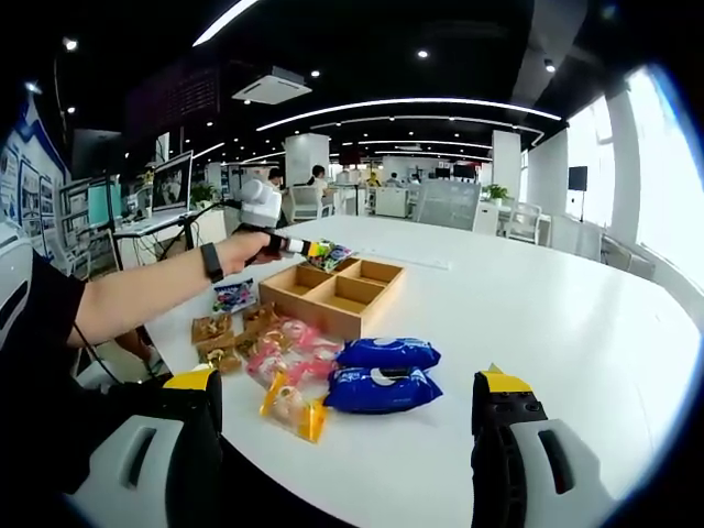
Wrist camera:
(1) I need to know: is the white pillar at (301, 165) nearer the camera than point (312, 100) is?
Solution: no
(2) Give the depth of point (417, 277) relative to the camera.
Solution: Its depth is about 51.8 cm.
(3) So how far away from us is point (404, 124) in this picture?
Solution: It's 489.4 cm away.
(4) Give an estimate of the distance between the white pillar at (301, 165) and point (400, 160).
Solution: 241.9 cm or so.
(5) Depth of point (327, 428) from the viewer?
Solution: 18.5 cm from the camera.
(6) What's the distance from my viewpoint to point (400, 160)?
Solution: I'd say 521.8 cm.
